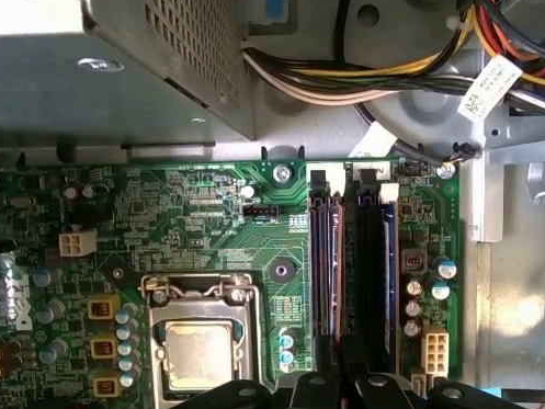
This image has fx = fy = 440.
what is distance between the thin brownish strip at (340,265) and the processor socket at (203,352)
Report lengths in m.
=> Looks like 0.077 m.
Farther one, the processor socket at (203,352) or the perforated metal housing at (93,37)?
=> My answer is the processor socket.
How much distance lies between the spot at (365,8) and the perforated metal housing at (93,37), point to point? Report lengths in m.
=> Best guess: 0.169 m.
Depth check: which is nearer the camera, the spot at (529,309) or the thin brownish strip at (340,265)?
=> The thin brownish strip at (340,265).
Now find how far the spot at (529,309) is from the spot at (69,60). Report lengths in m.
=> My estimate is 0.222 m.
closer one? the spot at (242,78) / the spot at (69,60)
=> The closer one is the spot at (69,60).
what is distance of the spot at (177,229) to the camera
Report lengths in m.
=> Roughly 0.198 m.
